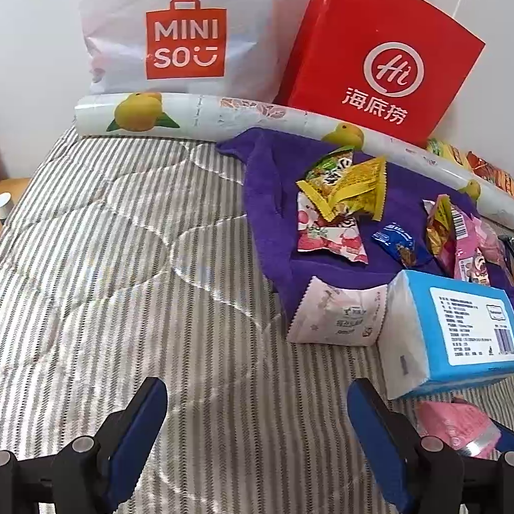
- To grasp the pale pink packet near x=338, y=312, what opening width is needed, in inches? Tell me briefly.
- Around 1.7 inches, I'd say.
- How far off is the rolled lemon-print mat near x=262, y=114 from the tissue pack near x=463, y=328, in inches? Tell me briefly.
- The distance is about 11.7 inches.
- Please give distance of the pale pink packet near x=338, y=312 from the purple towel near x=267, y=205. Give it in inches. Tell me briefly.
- Estimated: 4.2 inches.
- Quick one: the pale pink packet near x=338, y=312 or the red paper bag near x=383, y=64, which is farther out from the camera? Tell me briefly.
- The more distant is the red paper bag.
